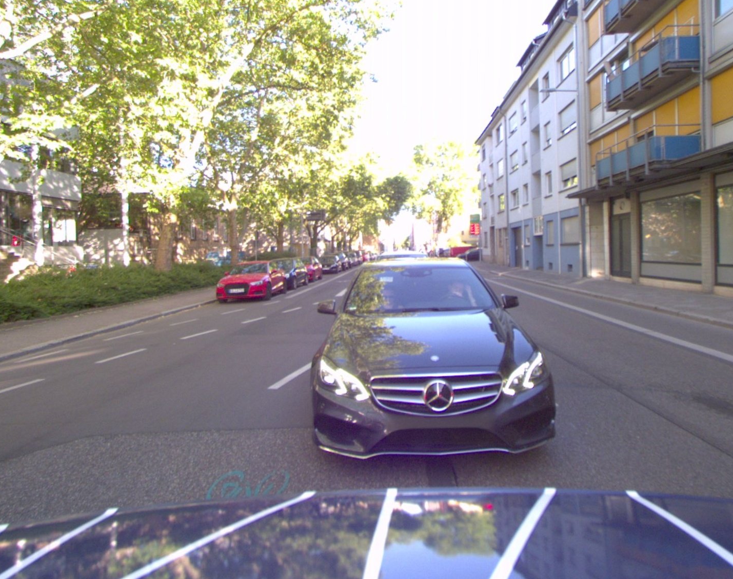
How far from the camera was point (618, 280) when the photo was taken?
58.8 feet

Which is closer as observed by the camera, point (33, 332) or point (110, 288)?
point (33, 332)

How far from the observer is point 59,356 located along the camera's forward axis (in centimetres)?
922

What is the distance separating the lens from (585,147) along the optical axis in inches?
794

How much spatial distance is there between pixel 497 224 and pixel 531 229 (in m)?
10.6

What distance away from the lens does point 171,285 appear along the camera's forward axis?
1837 cm

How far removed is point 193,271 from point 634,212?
19.0m

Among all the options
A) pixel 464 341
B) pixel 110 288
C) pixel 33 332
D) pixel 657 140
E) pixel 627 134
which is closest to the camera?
pixel 464 341

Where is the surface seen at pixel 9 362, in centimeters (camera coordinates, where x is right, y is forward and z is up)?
(-610, 854, -120)

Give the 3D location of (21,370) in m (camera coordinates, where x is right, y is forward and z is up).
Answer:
(-5.67, 8.20, -1.29)

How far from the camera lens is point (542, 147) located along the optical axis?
26.4m

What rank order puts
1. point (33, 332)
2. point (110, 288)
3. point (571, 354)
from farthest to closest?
point (110, 288), point (33, 332), point (571, 354)

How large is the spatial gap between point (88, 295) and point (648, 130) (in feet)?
61.1

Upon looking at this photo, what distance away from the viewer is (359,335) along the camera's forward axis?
14.3 ft

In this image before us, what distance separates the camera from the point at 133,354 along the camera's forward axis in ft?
29.3

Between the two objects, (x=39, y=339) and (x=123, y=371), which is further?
(x=39, y=339)

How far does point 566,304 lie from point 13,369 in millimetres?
12882

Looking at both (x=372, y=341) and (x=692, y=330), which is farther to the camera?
(x=692, y=330)

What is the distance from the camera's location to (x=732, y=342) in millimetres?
7995

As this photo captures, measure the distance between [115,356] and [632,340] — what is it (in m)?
9.41

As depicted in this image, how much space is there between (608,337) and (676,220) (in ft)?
34.3

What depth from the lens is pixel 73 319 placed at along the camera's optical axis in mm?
13013

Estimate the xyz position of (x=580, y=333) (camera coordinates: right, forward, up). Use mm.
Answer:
(4320, 9180, -849)
